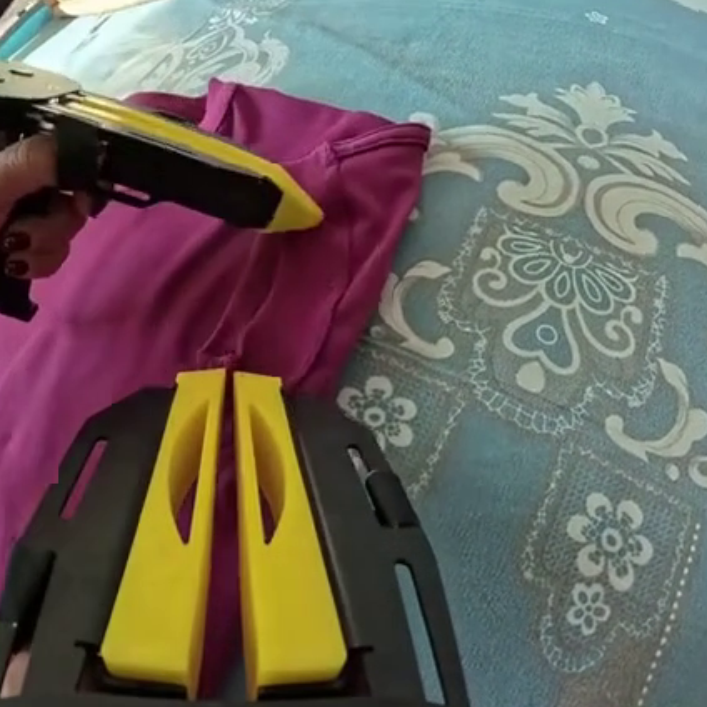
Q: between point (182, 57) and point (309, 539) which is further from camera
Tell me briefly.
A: Point (182, 57) sits farther back.
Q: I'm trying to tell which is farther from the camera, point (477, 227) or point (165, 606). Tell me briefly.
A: Point (477, 227) is the more distant one.
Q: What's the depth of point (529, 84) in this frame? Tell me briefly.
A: 0.281 m.
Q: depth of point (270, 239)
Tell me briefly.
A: I'd estimate 0.222 m.
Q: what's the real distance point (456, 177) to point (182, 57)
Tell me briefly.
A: ~0.312 m
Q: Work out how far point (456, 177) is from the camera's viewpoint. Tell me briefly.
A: The depth is 0.243 m.
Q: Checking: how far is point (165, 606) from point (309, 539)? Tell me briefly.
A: I'd say 0.027 m.
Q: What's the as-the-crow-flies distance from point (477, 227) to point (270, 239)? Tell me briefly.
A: Around 0.100 m, point to point.
